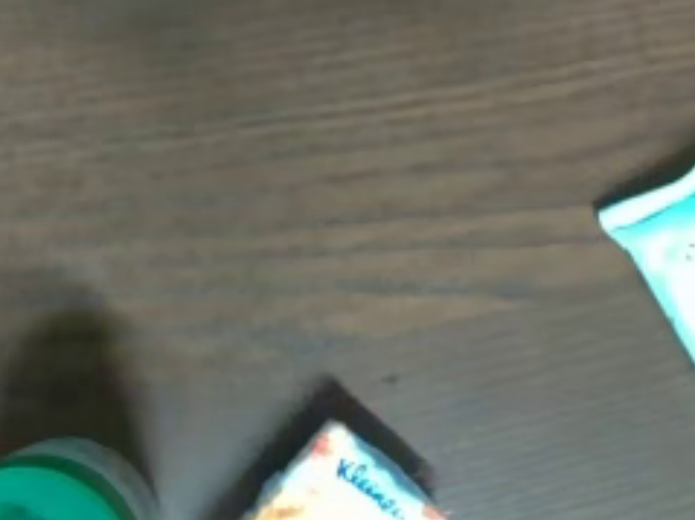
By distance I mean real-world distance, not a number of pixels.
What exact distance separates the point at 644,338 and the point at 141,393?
0.636 ft

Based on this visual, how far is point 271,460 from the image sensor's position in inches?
14.03

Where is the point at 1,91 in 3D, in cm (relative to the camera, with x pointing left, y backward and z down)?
(13.4, -35.5, -6.5)

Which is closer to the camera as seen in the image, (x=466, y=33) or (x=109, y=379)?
(x=109, y=379)

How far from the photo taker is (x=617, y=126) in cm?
38.5

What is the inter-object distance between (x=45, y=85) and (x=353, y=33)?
12.3cm

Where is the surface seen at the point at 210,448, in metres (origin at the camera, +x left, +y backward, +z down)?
(0.051, -0.354, 0.069)

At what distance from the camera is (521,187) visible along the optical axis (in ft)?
1.24

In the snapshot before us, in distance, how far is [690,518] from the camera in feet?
1.23

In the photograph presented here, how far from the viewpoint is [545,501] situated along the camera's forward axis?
368 millimetres

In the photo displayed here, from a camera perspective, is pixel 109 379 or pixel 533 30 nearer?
pixel 109 379

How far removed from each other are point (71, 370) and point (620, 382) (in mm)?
208

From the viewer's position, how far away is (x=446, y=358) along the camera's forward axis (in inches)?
14.48

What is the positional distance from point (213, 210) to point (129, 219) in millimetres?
32

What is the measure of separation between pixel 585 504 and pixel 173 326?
0.553 feet

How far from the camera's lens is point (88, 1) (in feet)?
1.19

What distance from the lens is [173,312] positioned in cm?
35.6

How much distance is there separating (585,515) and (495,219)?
0.380ft

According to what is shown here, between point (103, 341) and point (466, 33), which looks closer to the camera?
point (103, 341)

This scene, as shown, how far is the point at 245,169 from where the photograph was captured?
36.4 cm

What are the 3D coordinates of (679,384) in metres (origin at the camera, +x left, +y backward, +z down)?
(-0.127, -0.378, 0.047)
